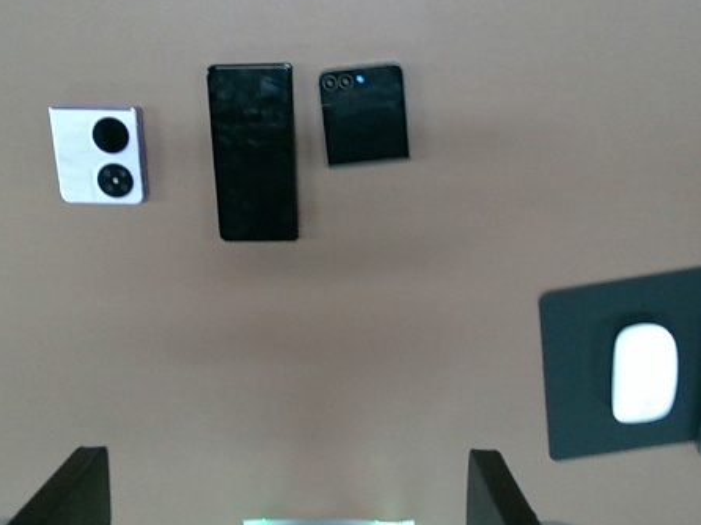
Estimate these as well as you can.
1. In the robot's view, is the white mouse at x=646, y=371 narrower than 1.1 inches?
A. Yes
B. No
B.
2. Which way sideways should the white mouse at x=646, y=371 move so that it sits halfway across the photo horizontally?
A. left
B. right
A.
